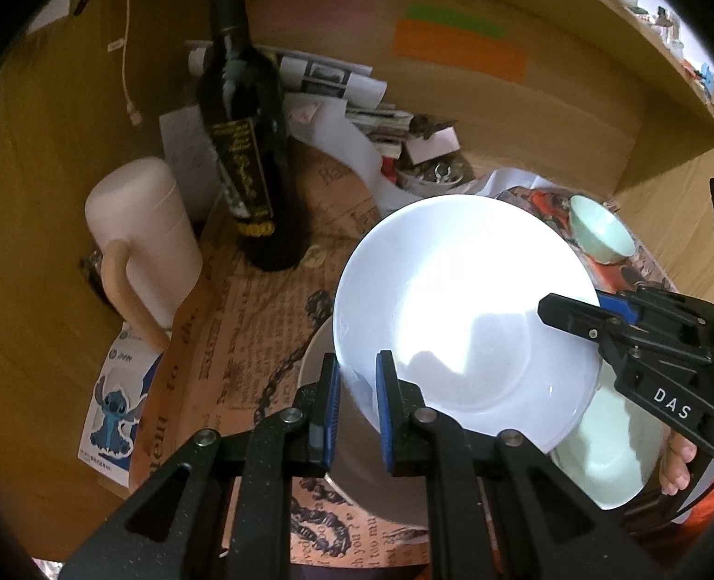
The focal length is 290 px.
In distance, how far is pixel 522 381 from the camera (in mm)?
138

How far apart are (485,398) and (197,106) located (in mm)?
331

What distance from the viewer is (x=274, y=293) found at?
0.258m

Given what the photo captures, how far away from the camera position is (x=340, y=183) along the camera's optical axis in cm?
27.8

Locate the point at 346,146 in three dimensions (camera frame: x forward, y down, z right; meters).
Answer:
(0.268, -0.148, -0.011)

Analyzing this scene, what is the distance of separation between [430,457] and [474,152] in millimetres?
465

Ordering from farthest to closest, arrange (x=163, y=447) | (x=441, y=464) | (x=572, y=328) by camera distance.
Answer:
1. (x=163, y=447)
2. (x=572, y=328)
3. (x=441, y=464)

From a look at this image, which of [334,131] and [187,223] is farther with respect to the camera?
[334,131]

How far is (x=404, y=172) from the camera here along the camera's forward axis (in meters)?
0.345

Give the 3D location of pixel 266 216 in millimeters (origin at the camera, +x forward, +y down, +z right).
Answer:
(234, -64, -79)

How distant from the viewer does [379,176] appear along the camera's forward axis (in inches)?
12.30

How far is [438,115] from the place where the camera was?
35.8 cm

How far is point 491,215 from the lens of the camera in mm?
143

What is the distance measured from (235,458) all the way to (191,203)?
27.9 cm

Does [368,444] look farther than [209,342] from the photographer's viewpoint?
No

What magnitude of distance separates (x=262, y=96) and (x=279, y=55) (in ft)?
0.292

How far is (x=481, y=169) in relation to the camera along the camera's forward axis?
418 mm
